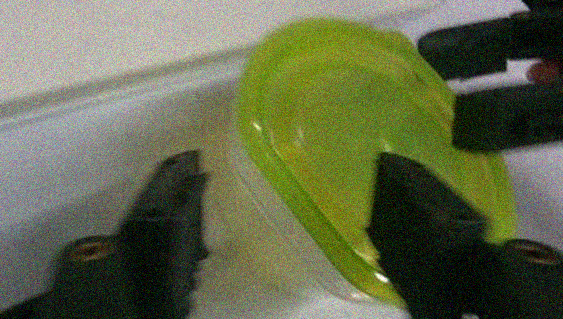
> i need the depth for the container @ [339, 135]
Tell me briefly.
Somewhere near 123 mm.
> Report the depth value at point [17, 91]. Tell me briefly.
130 mm, roughly.
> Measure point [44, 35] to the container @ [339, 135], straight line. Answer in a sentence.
It's about 118 mm.
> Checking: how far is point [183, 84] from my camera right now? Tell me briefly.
Approximately 184 mm.
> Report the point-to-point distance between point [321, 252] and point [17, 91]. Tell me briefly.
approx 118 mm
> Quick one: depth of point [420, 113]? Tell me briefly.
Somewhere near 152 mm.
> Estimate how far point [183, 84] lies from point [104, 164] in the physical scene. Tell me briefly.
approx 57 mm
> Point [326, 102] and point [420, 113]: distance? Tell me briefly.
46 mm
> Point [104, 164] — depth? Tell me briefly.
146 mm or so.
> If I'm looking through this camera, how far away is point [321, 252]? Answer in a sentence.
It's about 88 mm away.
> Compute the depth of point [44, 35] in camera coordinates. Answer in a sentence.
Its depth is about 145 mm.
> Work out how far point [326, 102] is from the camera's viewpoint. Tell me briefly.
Looks like 126 mm.
